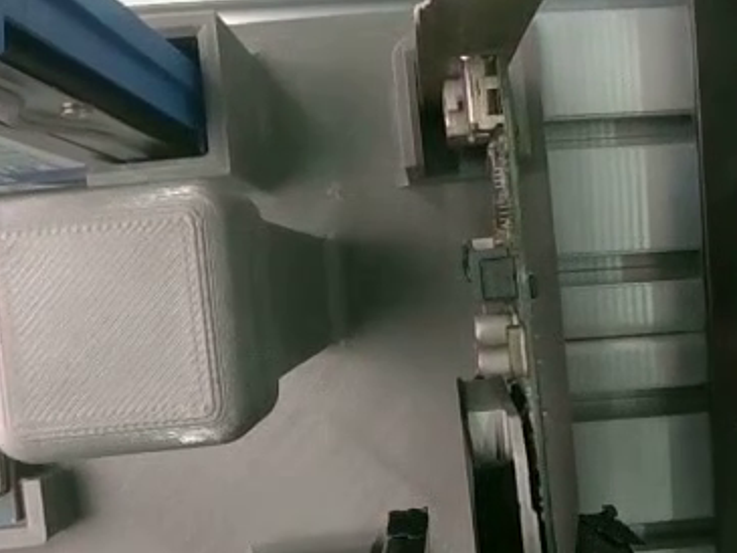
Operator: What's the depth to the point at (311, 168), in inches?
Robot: 9.0 inches
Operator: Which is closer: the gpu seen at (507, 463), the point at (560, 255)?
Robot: the gpu seen at (507, 463)
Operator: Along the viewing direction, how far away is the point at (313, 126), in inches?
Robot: 9.0 inches
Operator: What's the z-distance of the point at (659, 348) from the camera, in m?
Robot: 0.223 metres
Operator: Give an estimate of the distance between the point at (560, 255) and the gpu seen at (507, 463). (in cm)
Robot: 9.5 centimetres
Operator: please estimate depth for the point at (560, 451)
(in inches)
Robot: 8.8 inches
